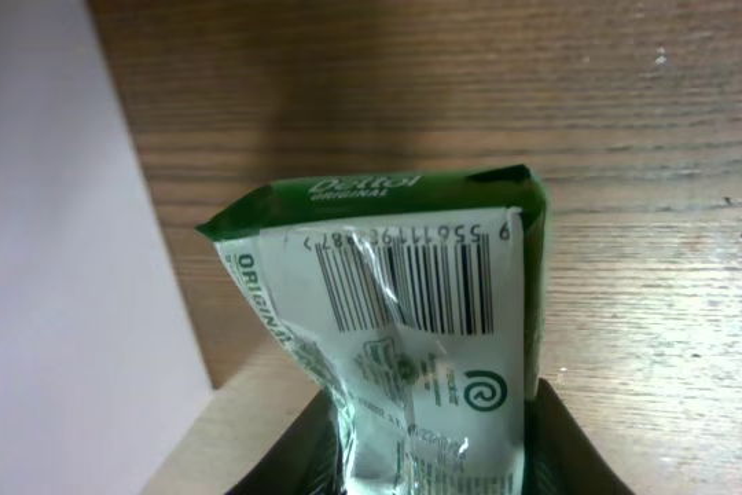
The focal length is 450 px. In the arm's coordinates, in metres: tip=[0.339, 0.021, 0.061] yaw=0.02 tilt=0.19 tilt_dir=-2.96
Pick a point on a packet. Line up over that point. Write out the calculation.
Packet: pixel (384, 263)
Going straight down, the gripper lands at: (408, 409)
Gap right in the picture ≈ 0.000 m
Gap up in the picture ≈ 0.044 m
Picture right, in the arm's axes = (cos(yaw), sin(yaw)) = (cos(0.02), sin(0.02)) = (1.000, 0.020)
Picture up, in the arm's axes = (-sin(yaw), cos(yaw)) = (-0.020, 1.000)
Move = gap right × picture right + gap up × picture up = 0.000 × (1.000, 0.020) + 0.044 × (-0.020, 1.000) = (-0.001, 0.044) m
Goal = tip + move = (0.339, 0.021) + (-0.001, 0.044) = (0.338, 0.065) m
Length of the move = √((-0.001)² + 0.044²) = 0.044 m
Lined up to begin with (within 0.02 m)? 0.044 ≥ 0.02, so no
